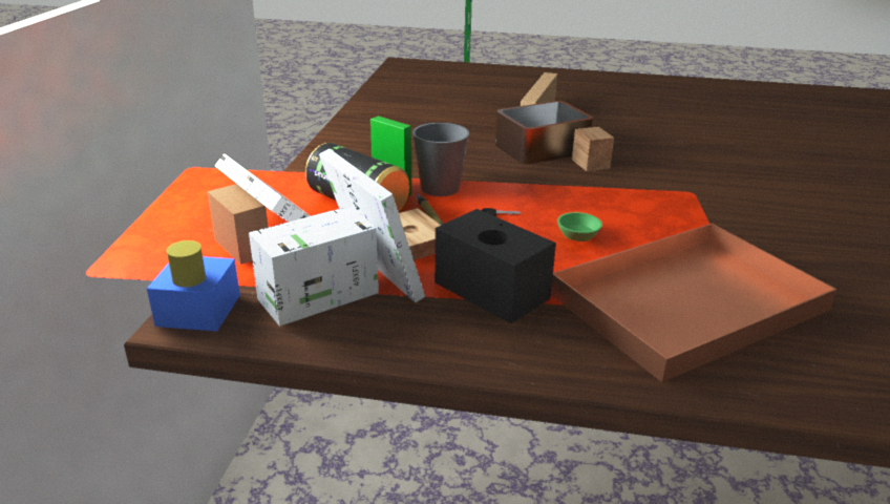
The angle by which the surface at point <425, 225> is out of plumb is 90°.
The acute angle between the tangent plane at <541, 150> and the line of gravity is 0°.
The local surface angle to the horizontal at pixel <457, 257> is 90°.
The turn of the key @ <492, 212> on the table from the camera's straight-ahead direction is 87°.
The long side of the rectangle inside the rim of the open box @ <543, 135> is 4 in.
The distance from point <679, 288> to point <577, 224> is 6 in.
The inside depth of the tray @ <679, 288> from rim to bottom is 1 in.
